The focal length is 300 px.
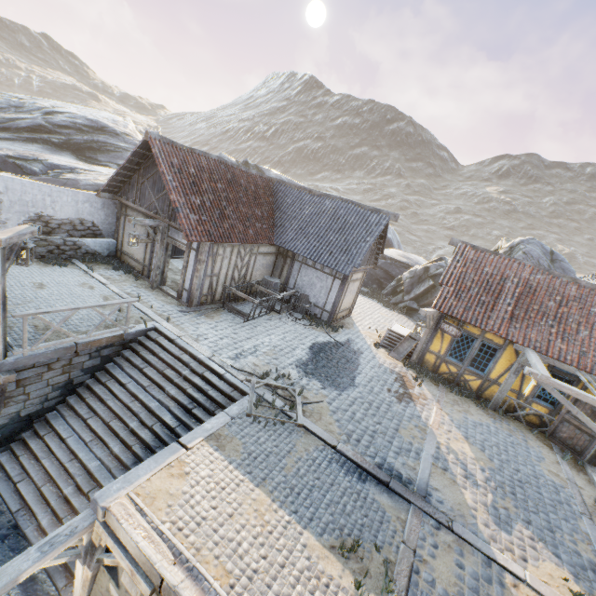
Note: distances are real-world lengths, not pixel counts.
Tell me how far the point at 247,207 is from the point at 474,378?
1268 cm

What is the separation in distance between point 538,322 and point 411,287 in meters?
10.8

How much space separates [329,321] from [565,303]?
9.65 m

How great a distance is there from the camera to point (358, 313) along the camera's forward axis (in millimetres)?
18562

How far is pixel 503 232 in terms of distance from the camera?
68312mm

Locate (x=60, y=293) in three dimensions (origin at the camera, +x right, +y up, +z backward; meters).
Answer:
(-8.30, 0.15, -10.44)

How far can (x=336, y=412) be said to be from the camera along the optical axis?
8.97m

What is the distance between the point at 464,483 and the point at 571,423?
20.4 ft

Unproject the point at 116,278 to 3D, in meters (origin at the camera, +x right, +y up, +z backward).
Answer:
(-7.81, 0.82, -12.85)

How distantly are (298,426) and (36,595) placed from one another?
6.17m

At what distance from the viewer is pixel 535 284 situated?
12.3 meters

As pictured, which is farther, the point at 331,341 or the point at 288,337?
the point at 331,341

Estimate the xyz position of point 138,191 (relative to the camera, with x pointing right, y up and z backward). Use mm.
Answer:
(-6758, 4512, -12609)

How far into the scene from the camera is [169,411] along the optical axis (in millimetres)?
8422

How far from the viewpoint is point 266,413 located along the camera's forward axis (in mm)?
8055

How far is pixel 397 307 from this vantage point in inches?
862

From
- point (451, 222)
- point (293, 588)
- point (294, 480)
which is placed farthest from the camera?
point (451, 222)

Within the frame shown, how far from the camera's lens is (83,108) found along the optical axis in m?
26.9

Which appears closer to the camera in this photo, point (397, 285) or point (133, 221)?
point (133, 221)

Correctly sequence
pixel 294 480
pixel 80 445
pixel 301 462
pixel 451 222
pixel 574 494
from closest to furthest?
1. pixel 294 480
2. pixel 301 462
3. pixel 80 445
4. pixel 574 494
5. pixel 451 222

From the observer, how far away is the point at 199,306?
41.1ft

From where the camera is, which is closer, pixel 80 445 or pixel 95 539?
pixel 95 539

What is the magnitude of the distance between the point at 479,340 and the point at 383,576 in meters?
9.78
